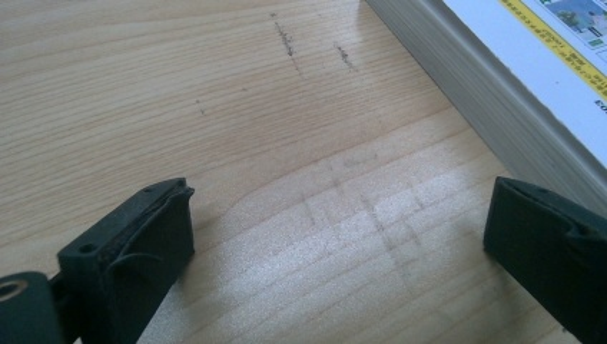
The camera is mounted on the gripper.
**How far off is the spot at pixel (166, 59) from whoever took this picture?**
about 134mm

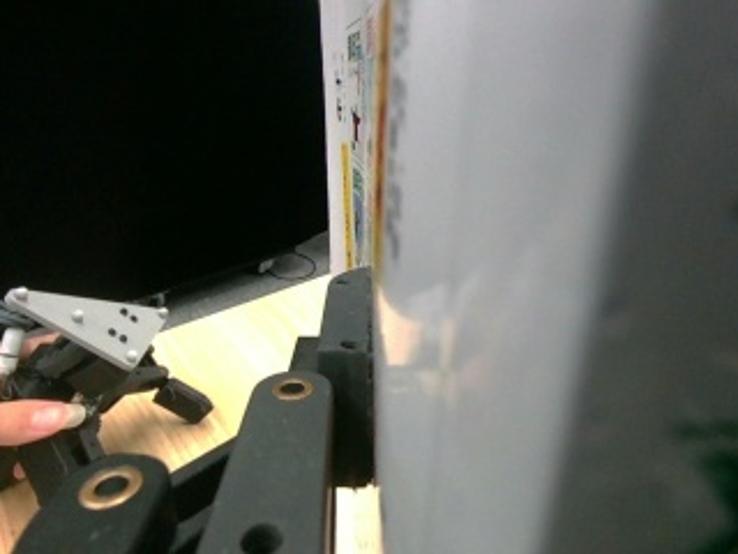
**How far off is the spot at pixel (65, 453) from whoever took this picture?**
about 275mm

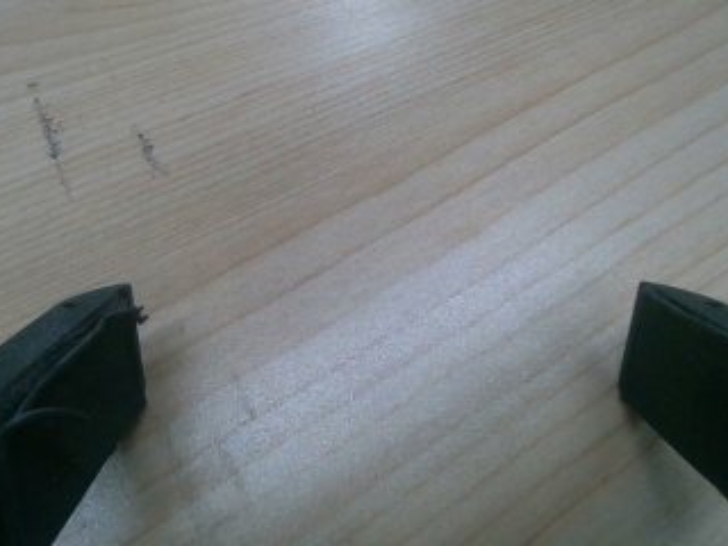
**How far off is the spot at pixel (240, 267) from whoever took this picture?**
about 107mm

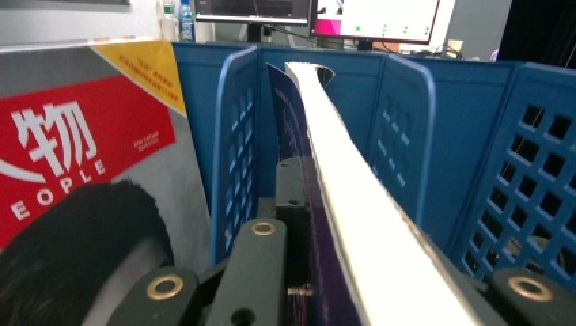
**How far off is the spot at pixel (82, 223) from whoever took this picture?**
about 134mm

